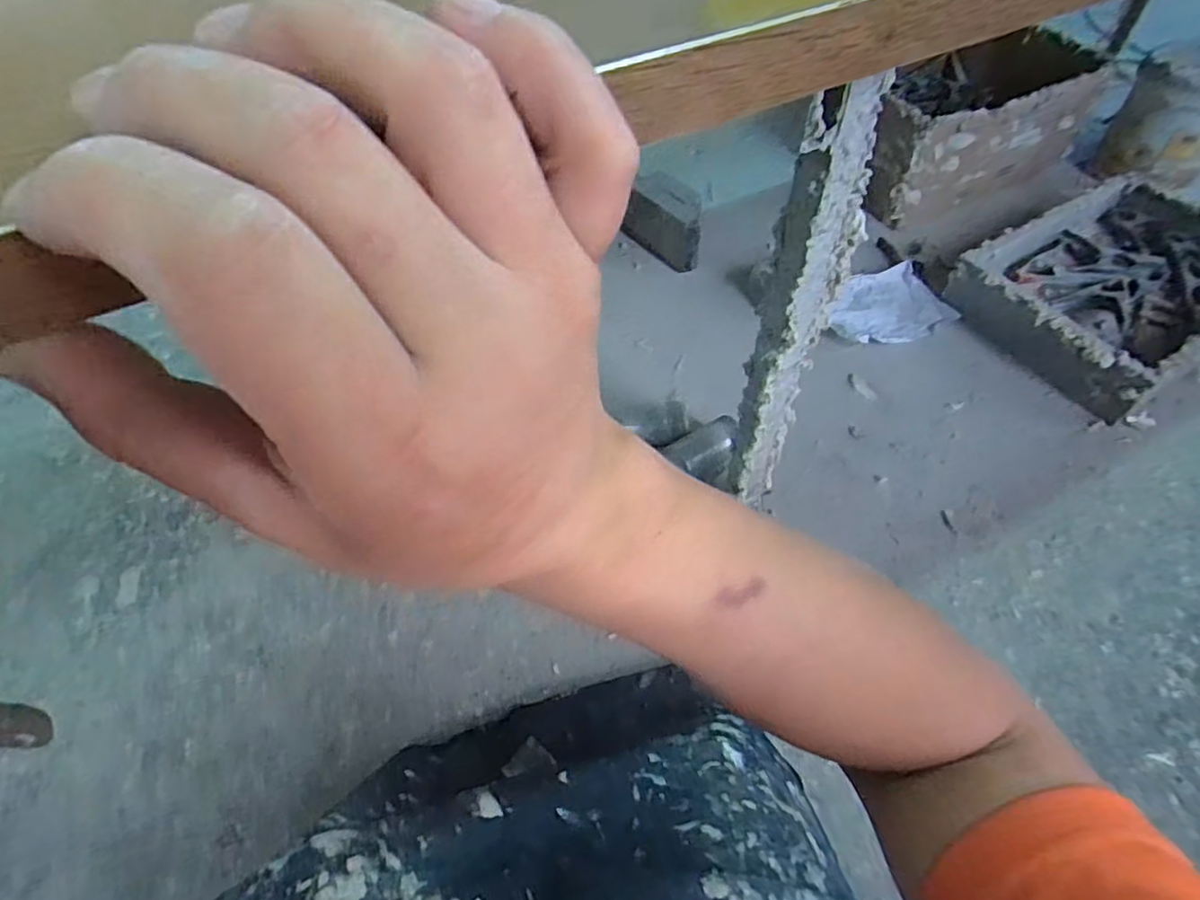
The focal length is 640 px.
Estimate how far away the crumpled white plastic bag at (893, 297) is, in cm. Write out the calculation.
Opposite edges: (829, 329), (938, 298)
Physical size ≈ 24.5 cm
Size in the image = sqrt((938 - 829)^2 + (329 - 298)^2) = 113 px
Distance = focal length * physical size / size in the image = 640 * 24.5 / 113 = 138.8 cm
